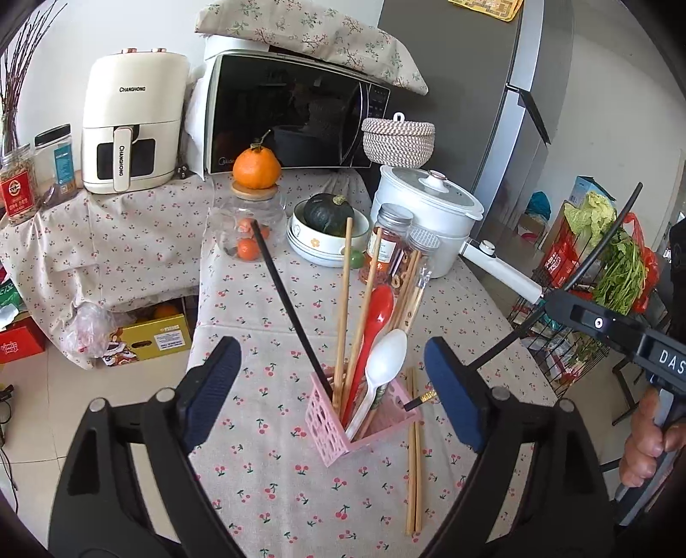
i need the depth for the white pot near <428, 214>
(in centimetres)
43.5

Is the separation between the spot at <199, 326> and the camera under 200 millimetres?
No.

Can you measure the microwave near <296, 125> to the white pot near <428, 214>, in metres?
0.335

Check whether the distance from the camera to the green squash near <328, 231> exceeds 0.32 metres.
Yes.

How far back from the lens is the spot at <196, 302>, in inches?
24.3

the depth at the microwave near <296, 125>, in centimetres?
50.7

